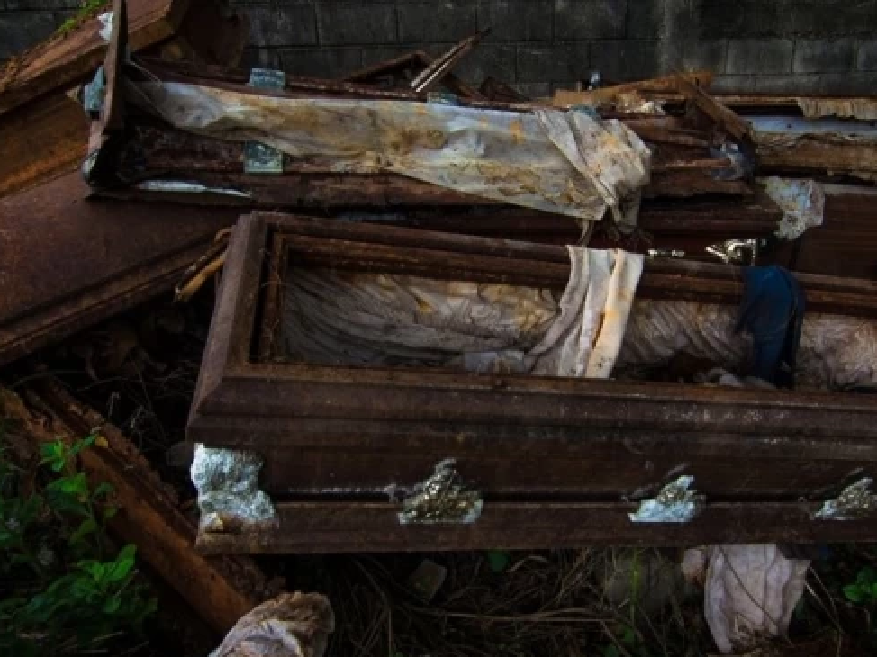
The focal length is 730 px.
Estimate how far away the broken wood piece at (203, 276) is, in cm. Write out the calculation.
Edge pixels: (173, 300), (226, 253)
True span ≈ 23.8 cm
Apparent span = √((226 − 173)² + (300 − 253)²) = 71 px
Depth = focal length × true span ÷ apparent span = 730 × 23.8 ÷ 71 = 244.7 cm
